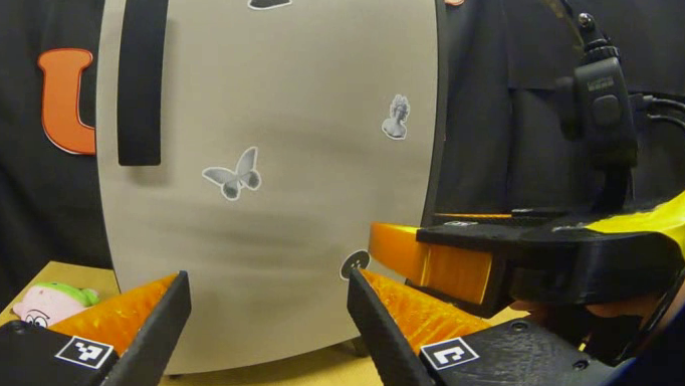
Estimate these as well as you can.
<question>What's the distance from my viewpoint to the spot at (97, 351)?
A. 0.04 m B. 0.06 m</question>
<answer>B</answer>
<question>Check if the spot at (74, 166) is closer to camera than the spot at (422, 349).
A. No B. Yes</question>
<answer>A</answer>
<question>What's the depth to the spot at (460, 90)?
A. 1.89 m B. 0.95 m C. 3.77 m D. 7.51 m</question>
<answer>B</answer>
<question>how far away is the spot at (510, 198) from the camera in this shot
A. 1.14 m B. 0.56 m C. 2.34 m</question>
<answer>A</answer>
